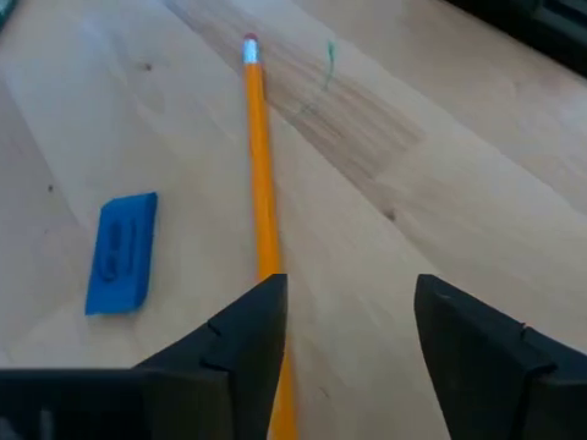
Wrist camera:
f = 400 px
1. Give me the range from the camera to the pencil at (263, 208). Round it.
approximately 15 centimeters
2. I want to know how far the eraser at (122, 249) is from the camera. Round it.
approximately 15 centimeters
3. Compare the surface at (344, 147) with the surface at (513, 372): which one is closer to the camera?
the surface at (513, 372)
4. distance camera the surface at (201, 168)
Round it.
approximately 17 centimeters
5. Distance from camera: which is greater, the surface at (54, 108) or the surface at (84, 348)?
the surface at (54, 108)
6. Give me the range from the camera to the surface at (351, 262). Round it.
approximately 13 centimeters
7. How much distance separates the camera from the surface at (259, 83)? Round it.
approximately 18 centimeters
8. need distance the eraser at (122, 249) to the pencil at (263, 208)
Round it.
approximately 6 centimeters
